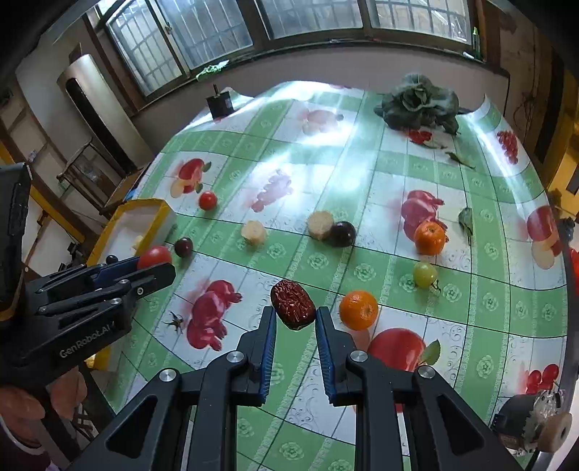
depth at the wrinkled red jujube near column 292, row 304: 0.118 metres
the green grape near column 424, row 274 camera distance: 0.187 metres
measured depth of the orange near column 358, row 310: 0.178 metres
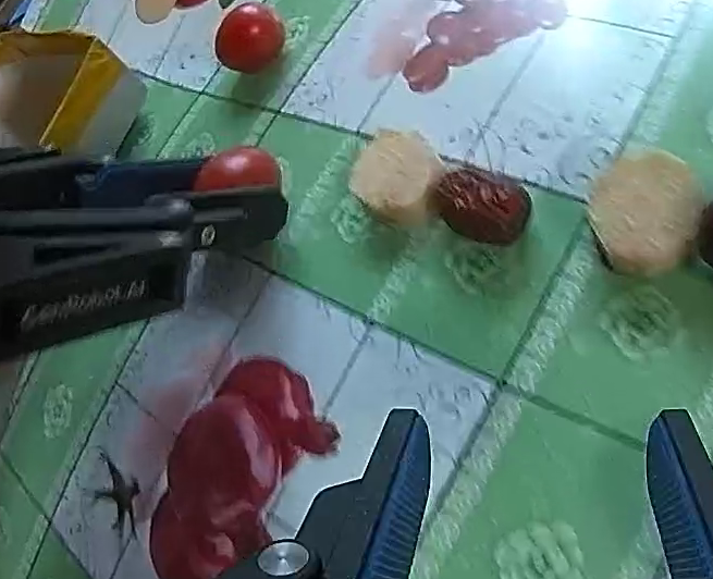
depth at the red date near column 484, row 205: 0.184 metres
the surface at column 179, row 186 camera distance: 0.235 metres
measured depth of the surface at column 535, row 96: 0.210 metres
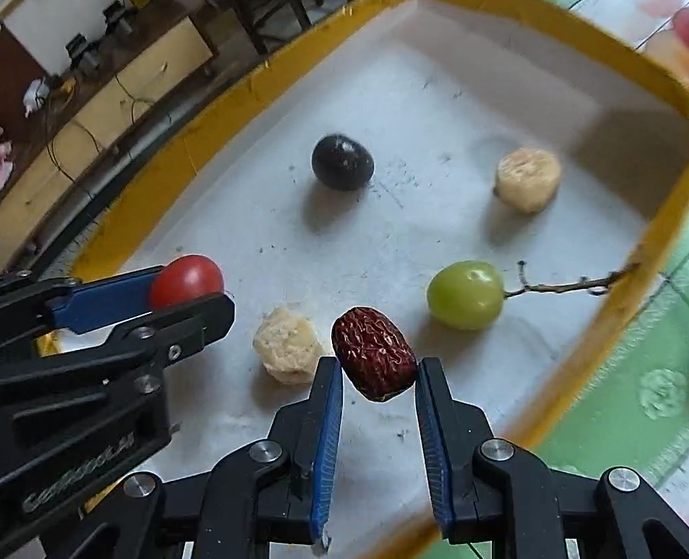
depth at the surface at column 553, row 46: 0.162 metres
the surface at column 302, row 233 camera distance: 0.191 metres
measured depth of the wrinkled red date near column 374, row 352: 0.118 metres
